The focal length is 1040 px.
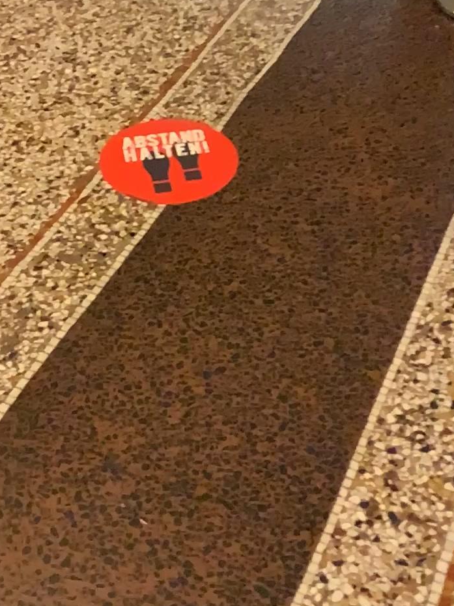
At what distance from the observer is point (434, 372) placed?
1777 millimetres

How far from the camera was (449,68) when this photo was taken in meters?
2.45

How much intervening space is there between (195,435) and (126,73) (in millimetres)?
1081

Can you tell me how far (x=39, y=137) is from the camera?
2244 millimetres

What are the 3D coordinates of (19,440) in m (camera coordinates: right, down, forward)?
(-0.33, 0.22, 1.67)

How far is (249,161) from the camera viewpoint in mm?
2187

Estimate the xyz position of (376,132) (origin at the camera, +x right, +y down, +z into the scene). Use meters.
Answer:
(0.33, -0.37, 2.26)

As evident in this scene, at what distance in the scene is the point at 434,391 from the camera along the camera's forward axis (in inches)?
68.8

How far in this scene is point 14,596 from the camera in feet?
4.84

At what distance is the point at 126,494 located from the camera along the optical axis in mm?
1598

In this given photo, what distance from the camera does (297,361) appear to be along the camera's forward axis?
1788mm

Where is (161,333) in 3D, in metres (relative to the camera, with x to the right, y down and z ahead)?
(-0.12, 0.05, 1.83)

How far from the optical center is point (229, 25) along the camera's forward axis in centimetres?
259
